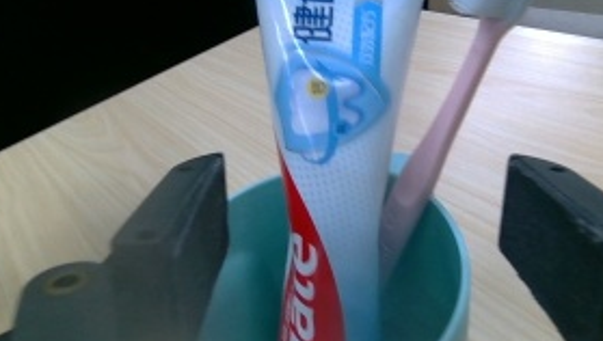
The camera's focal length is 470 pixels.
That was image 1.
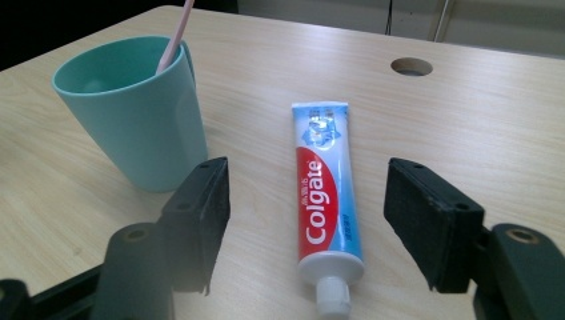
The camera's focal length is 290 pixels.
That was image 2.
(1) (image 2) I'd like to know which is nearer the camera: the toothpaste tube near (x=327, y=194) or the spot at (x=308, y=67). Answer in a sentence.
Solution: Measured from the camera, the closer of the toothpaste tube near (x=327, y=194) and the spot at (x=308, y=67) is the toothpaste tube near (x=327, y=194).
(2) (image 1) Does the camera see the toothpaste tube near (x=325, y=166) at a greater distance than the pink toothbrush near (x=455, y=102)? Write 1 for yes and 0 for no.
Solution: 0
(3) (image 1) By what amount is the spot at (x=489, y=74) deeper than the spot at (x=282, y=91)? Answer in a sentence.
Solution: How much farther the spot at (x=489, y=74) is than the spot at (x=282, y=91) from the camera: 27.5 cm.
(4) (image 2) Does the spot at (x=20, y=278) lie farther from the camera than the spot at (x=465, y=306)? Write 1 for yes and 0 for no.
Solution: 1
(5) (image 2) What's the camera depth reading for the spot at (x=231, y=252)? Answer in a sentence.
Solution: The spot at (x=231, y=252) is at a depth of 19.8 cm.
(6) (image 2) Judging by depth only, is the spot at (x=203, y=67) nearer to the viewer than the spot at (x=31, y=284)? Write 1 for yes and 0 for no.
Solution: 0
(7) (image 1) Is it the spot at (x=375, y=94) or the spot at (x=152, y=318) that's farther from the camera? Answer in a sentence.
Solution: Of the pair the spot at (x=375, y=94) and the spot at (x=152, y=318), the one farther out is the spot at (x=375, y=94).
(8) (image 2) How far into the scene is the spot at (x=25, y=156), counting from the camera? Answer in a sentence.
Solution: The z-distance from the camera to the spot at (x=25, y=156) is 28.9 cm.
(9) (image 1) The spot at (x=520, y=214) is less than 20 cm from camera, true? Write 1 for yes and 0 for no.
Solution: 1
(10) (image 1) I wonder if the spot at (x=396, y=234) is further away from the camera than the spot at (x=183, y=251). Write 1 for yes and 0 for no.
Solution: 1
